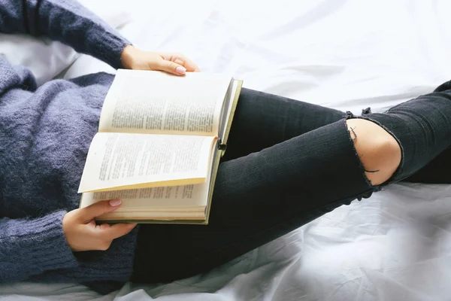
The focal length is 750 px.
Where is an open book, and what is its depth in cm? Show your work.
Position in the image: (159, 146)
Edges: (111, 220), (207, 74)
Apparent size = √((207 − 111)² + (220 − 74)²) = 175 px
Actual size ≈ 29.0 cm
Distance = focal length × actual size ÷ apparent size = 750 × 29.0 ÷ 175 = 124.3 cm
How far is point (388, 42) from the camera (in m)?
1.607
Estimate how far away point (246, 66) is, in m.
1.622
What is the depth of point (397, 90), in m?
1.502
